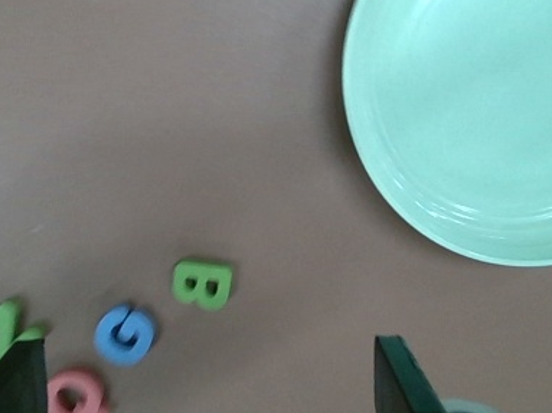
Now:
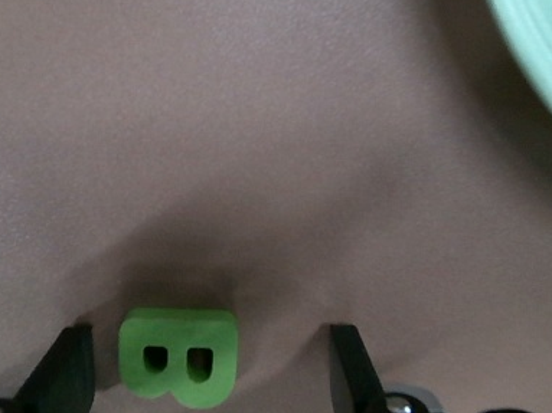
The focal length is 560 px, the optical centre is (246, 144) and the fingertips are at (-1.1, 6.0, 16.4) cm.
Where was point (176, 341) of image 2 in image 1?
[201, 276]
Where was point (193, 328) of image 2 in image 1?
[210, 271]
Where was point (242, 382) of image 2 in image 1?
[231, 299]
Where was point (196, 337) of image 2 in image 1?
[211, 275]
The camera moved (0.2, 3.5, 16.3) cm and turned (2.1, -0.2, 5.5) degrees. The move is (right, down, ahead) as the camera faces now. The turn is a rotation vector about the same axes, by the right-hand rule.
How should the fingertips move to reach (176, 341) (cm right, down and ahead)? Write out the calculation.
In image 1: (201, 276)
Lens distortion: small
Corrected for the turn = (201, 276) rotated by (-2.1, 0.2, -5.5) degrees = (217, 301)
Disparity in x = 217 − 176 = 41 px
Pixels from centre = 217 − 246 = -29 px
Depth = (focal length × move right − pixels from centre × move ahead) ÷ disparity = (560 × 0.2 − (-29) × 16.3) ÷ 41 = (112 − (-472.7)) ÷ 41 = 584.7 ÷ 41 = 14.3 cm
Right of the camera = (x − centre x) × depth ÷ focal length = (176 − 246) × 14.3 ÷ 560 = -1.8 cm
Down from the camera = (y − centre y) × depth ÷ focal length = (341 − 144) × 14.3 ÷ 560 = 5.0 cm
Offset = (right, down, depth) − fingertips = (-1.8, 5.0, 14.3) − (-1.1, 6.0, 16.4) = (-0.7, -1.0, -2.1) cm
Between the fingers? maybe
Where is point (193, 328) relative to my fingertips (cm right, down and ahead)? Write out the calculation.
In image 1: (210, 271)
Lens distortion: small
Corrected for the turn = (210, 271) rotated by (-2.1, 0.2, -5.5) degrees = (225, 296)
Disparity in x = 225 − 193 = 32 px
Pixels from centre = 225 − 246 = -21 px
Depth = (focal length × move right − pixels from centre × move ahead) ÷ disparity = (560 × 0.2 − (-21) × 16.3) ÷ 32 = (112 − (-342.3)) ÷ 32 = 454.3 ÷ 32 = 14.2 cm
Right of the camera = (x − centre x) × depth ÷ focal length = (193 − 246) × 14.2 ÷ 560 = -1.3 cm
Down from the camera = (y − centre y) × depth ÷ focal length = (328 − 144) × 14.2 ÷ 560 = 4.7 cm
Offset = (right, down, depth) − fingertips = (-1.3, 4.7, 14.2) − (-1.1, 6.0, 16.4) = (-0.2, -1.3, -2.2) cm
Between the fingers? maybe
